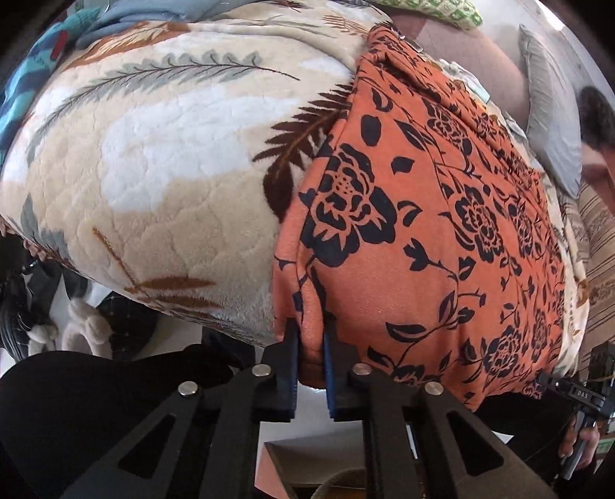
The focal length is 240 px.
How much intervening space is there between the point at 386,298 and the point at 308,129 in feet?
0.365

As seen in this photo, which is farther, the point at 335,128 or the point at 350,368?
the point at 335,128

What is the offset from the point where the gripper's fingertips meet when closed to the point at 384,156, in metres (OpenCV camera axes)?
(0.049, -0.104, 0.002)

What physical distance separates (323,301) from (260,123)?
0.360ft

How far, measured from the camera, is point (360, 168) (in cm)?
12.6

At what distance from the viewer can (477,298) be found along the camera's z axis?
5.73 inches

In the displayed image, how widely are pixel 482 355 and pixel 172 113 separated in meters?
0.288

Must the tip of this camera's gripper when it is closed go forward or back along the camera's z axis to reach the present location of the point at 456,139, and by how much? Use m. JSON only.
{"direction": "forward", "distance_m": 0.055}

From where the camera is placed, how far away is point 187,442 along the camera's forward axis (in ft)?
0.144

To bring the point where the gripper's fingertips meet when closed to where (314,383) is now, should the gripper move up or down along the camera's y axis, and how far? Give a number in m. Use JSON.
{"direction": "down", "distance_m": 0.022}

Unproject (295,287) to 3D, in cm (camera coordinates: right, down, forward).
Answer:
(-0.6, 1.0, 10.8)

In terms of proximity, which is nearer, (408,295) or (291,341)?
(291,341)

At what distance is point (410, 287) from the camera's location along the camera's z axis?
126 millimetres

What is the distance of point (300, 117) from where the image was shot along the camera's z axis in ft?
0.432

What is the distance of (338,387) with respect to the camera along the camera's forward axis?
71mm

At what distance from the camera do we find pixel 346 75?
166 mm

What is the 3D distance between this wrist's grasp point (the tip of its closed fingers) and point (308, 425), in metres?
0.482

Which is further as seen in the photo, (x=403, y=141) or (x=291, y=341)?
(x=403, y=141)

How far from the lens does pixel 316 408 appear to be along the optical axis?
19.26 inches

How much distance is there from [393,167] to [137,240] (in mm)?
156

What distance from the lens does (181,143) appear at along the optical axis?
0.350 ft

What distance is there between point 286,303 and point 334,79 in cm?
19.0

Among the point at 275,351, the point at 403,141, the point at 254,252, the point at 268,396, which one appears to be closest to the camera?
the point at 268,396

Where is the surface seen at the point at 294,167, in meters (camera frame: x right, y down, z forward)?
(-0.007, -0.053, 0.121)

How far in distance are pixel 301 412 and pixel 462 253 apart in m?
0.500

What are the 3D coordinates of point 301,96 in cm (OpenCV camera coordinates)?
(-0.4, -12.1, 13.8)

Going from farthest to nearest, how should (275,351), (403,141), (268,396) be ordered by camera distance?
(403,141), (275,351), (268,396)
